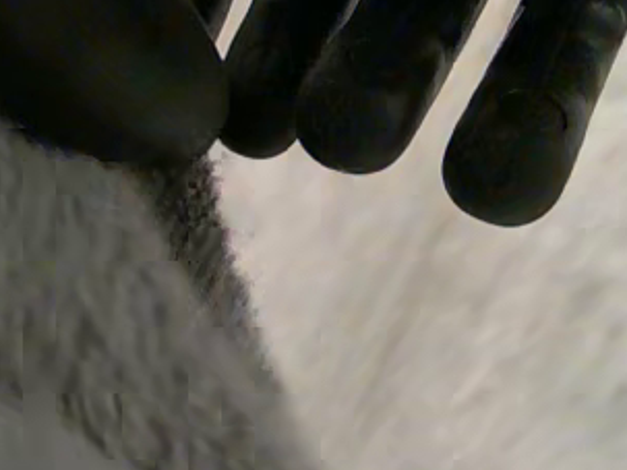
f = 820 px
How far into the scene is the spot at pixel (236, 210), counting from the camera? Report lengths in inches. Answer in JSON.

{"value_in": 30.5}

How far is the spot at pixel (361, 334) from me, looking through this camera? Report lengths in inches. Answer in JSON.

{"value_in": 27.9}

Can you tell how far the spot at pixel (292, 243) is from the camera? Report lengths in inches. Answer in JSON.

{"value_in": 29.4}

